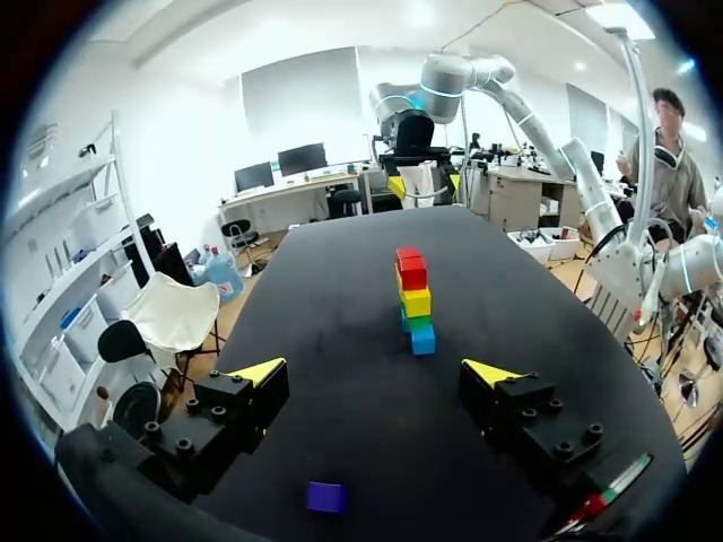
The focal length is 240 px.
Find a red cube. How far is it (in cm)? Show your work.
Pixel: (412, 268)
Opposite edges: (411, 257), (414, 290)
Size in pixels = sqrt((414 - 411)^2 + (290 - 257)^2) = 33 px
True size: about 4.1 cm
Distance = focal length * true size / size in pixels = 240 * 4.1 / 33 = 29.8 cm
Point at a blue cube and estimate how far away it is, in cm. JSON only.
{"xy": [423, 338], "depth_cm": 30.1}
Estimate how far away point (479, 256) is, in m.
0.528
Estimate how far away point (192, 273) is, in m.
1.585
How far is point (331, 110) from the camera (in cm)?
266.4
